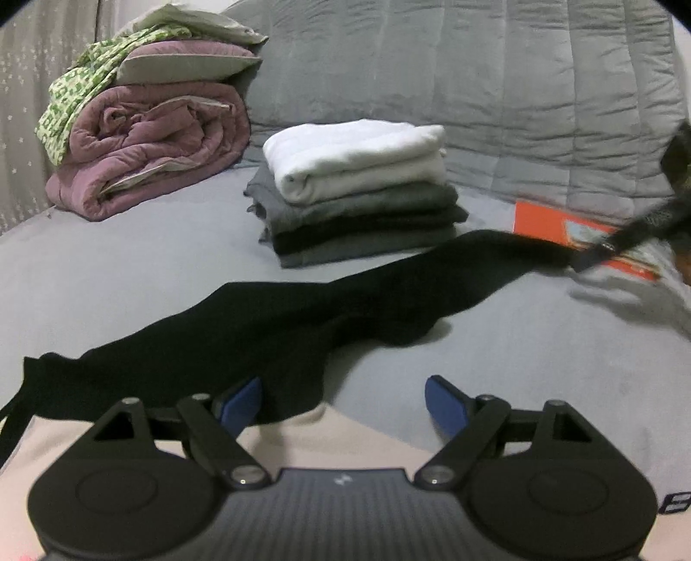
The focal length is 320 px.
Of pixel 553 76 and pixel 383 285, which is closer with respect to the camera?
pixel 383 285

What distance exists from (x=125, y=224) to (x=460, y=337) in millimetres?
539

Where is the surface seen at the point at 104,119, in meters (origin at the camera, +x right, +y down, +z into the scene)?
(-0.503, -0.391, 0.458)

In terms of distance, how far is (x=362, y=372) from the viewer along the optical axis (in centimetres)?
18.4

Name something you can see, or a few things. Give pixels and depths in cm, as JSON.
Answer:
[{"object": "grey bed sheet", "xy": [130, 268], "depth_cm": 30.7}, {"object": "long black garment", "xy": [277, 319], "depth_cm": 19.8}, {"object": "rolled purple quilt", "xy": [147, 147], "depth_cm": 55.2}, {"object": "grey quilt", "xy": [475, 86], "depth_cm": 45.8}, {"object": "orange book", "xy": [544, 225], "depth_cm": 38.2}]

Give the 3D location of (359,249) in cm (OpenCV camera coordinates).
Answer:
(1.6, -5.3, 30.6)

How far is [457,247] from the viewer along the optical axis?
0.831ft

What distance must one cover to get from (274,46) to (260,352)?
89.3 cm

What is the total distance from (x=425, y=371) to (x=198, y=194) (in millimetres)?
561

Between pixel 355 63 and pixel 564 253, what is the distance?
1.954 ft

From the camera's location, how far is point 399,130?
0.288 m

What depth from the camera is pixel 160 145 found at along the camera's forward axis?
581 mm

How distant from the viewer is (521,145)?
1.498ft

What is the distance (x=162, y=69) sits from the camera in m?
0.492

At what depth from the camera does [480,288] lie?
9.83 inches

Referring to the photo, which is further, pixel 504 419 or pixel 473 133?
pixel 473 133

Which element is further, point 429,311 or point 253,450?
point 429,311

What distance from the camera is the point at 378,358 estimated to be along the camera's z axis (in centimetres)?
19.5
